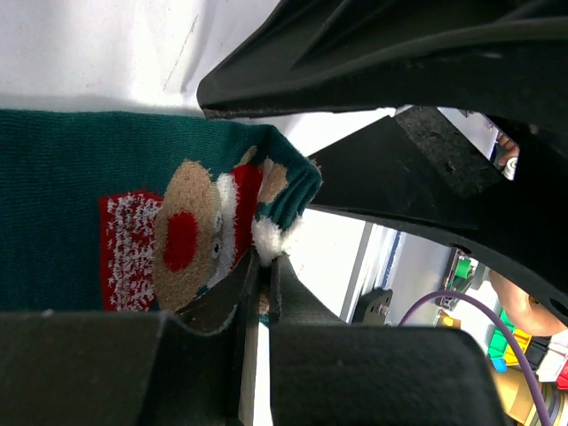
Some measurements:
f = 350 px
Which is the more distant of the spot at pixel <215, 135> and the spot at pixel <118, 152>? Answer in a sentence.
As for the spot at pixel <215, 135> and the spot at pixel <118, 152>, the farther away is the spot at pixel <215, 135>.
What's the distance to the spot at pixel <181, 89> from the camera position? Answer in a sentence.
The spot at pixel <181, 89> appears at a camera distance of 11.5 cm.
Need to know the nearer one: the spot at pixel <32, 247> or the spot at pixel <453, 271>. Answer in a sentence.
Depth-wise, of the spot at pixel <32, 247> and the spot at pixel <453, 271>, the nearer is the spot at pixel <32, 247>.
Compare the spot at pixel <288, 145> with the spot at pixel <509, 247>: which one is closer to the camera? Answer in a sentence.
Of the spot at pixel <288, 145> and the spot at pixel <509, 247>, the shallower in depth is the spot at pixel <509, 247>.
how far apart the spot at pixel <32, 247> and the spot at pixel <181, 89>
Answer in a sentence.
The spot at pixel <181, 89> lies at a distance from the spot at pixel <32, 247> of about 6.5 cm.
